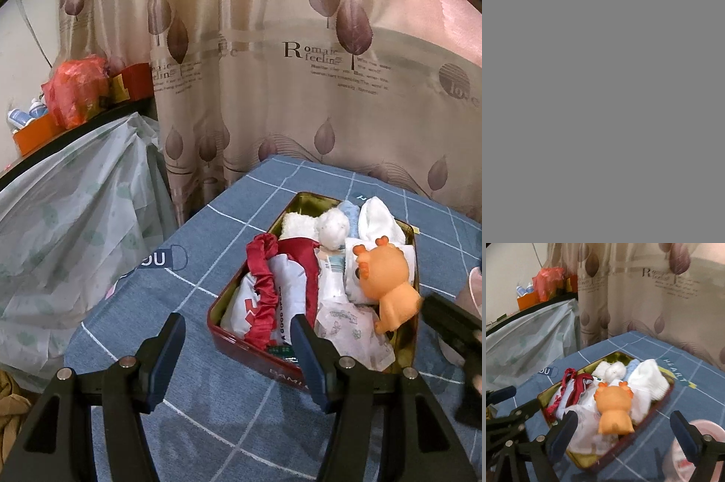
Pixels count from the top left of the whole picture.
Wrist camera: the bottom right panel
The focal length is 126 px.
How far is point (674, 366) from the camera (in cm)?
36.0
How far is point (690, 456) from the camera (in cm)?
6.0
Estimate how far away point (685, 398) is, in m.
0.27
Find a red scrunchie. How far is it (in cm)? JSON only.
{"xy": [552, 408], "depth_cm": 19.5}
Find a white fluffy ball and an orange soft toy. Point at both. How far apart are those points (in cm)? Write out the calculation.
White fluffy ball: pixel (615, 370), depth ≈ 24.1 cm
Orange soft toy: pixel (614, 408), depth ≈ 16.4 cm
Gap across the image ≈ 5.4 cm
Depth gap = 24.1 - 16.4 = 7.7 cm
Straight-line distance = √(gap across the image² + depth gap²) = √(5.4² + 7.7²) = 9.4 cm
